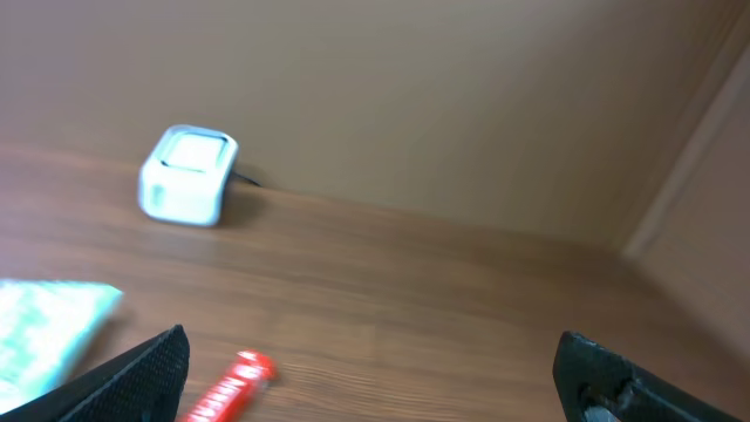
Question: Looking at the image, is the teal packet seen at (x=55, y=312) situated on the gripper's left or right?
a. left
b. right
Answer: a

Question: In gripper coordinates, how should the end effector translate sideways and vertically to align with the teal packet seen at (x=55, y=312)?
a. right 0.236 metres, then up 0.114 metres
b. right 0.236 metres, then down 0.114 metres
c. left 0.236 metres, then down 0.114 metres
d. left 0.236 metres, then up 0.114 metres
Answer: c

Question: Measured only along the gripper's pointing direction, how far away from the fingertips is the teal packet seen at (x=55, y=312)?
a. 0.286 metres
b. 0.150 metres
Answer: b

